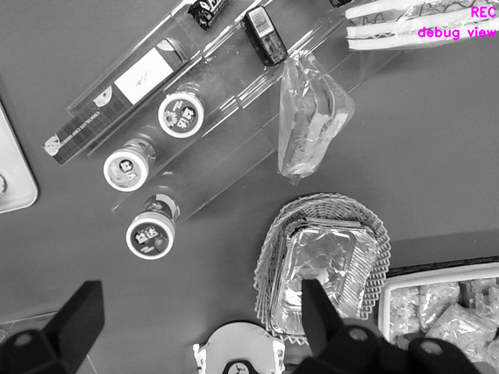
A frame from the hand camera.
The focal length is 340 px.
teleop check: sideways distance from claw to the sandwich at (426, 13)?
0.212 m right

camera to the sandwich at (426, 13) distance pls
0.341 m

